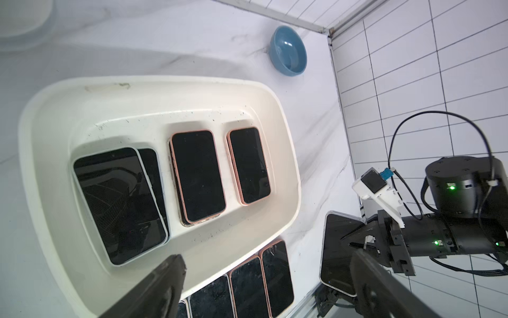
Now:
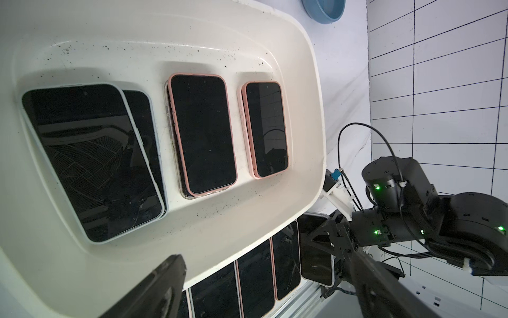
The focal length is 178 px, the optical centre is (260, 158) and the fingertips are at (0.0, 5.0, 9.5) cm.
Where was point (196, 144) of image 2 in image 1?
[192, 182]
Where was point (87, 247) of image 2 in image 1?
[109, 270]
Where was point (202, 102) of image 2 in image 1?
[196, 150]
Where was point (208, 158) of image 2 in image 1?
[202, 192]
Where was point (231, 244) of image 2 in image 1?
[224, 260]
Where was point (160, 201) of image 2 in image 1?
[165, 229]
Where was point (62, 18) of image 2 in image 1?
[100, 109]
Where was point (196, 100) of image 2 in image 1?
[191, 149]
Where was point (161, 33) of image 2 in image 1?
[164, 106]
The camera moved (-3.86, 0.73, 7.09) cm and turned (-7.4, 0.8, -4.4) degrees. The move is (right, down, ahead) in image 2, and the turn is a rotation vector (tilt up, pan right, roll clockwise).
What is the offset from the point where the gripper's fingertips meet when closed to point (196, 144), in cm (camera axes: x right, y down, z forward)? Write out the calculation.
Same point in image 1: (192, 182)
Lens distortion: small, but non-square pixels can throw off triangulation
Depth by eye: about 23.5 cm
Right of the camera: about -8.4 cm
Down from the camera: about -1.7 cm
Offset = (right, down, depth) - fingertips = (-8.4, -1.7, 23.5) - (0.0, 5.0, 9.5) = (-8.4, -6.7, 14.0) cm
Would the fingertips close on that exact spot? no
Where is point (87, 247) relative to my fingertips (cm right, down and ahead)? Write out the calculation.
Same point in image 1: (109, 270)
Lens distortion: small
Corrected for the turn = (109, 270) rotated by (7.4, -0.8, 4.4) degrees = (108, 230)
Parallax in x = 108 - 87 = 21 px
Pixels from centre = 108 - 260 = -152 px
Depth = (focal length * move right - pixels from centre * move ahead) / parallax = (178 * (-3.86) - (-152) * 7.09) / 21 = (-687.08 - (-1077.68)) / 21 = 390.6 / 21 = 18.6 cm
Right of the camera: about -18.2 cm
Down from the camera: about 8.7 cm
Offset = (right, down, depth) - fingertips = (-18.2, 8.7, 18.6) - (0.0, 5.0, 9.5) = (-18.2, 3.7, 9.1) cm
Would the fingertips close on that exact spot? no
